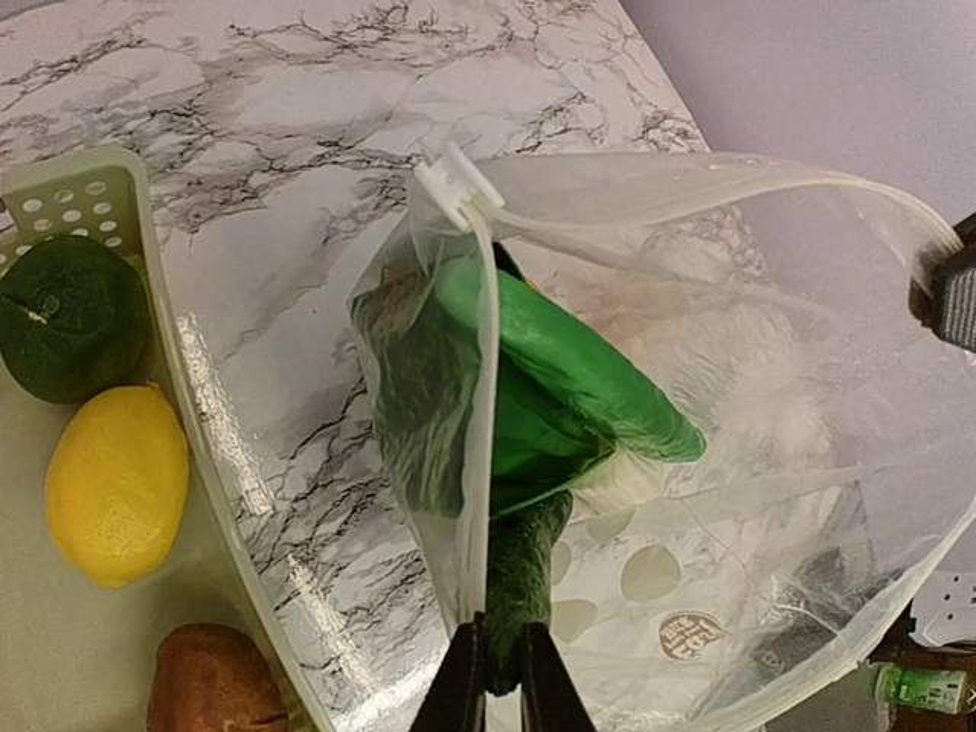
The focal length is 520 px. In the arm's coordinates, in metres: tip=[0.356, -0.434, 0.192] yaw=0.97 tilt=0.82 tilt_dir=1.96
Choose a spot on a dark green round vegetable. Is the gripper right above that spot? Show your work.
Dark green round vegetable: at (77, 324)
Going straight down, the gripper lands at: (502, 643)
Offset right in the image ≈ -0.122 m
Offset up in the image ≈ 0.088 m
Image right, in the arm's axes = (cos(yaw), sin(yaw)) = (cos(0.97), sin(0.97)) = (0.565, 0.825)
Image up, in the arm's axes = (-sin(yaw), cos(yaw)) = (-0.825, 0.565)
Move = offset right × image right + offset up × image up = -0.122 × (0.565, 0.825) + 0.088 × (-0.825, 0.565) = (-0.142, -0.051) m
New position = tip + move = (0.356, -0.434) + (-0.142, -0.051) = (0.214, -0.485) m
Distance to move = √((-0.142)² + (-0.051)²) = 0.151 m
Lined up (within 0.02 m)? 0.151 ≥ 0.02, so no
